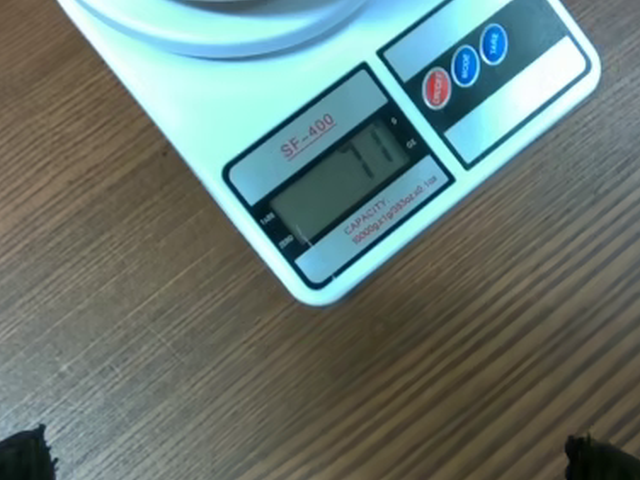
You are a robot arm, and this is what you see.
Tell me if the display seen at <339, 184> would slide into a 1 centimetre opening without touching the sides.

No.

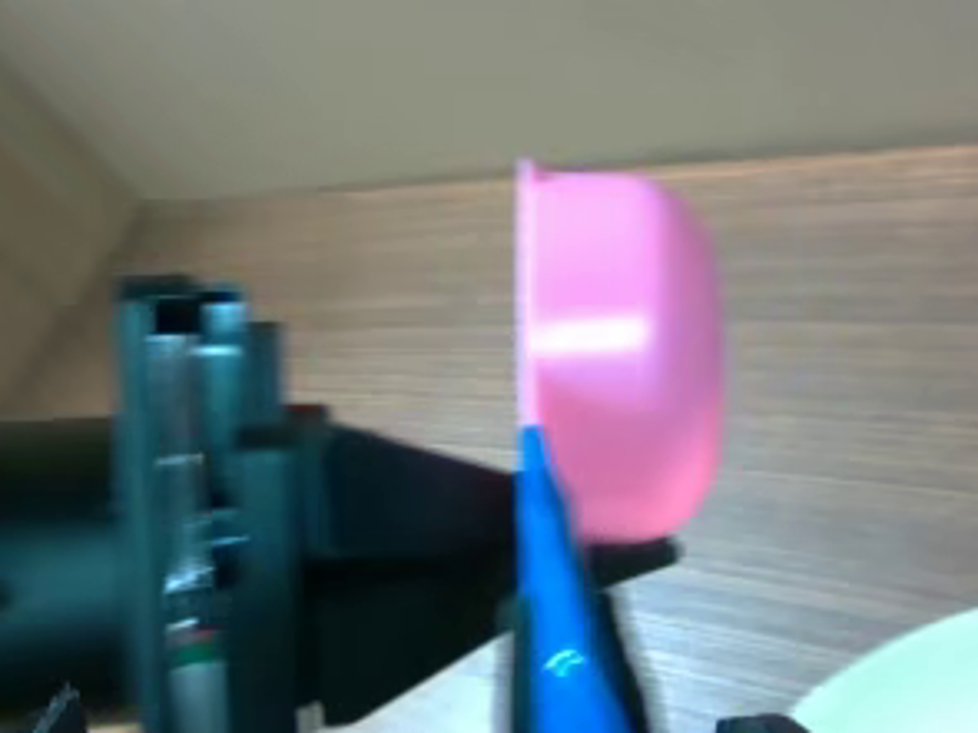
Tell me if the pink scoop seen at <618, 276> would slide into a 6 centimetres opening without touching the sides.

Yes.

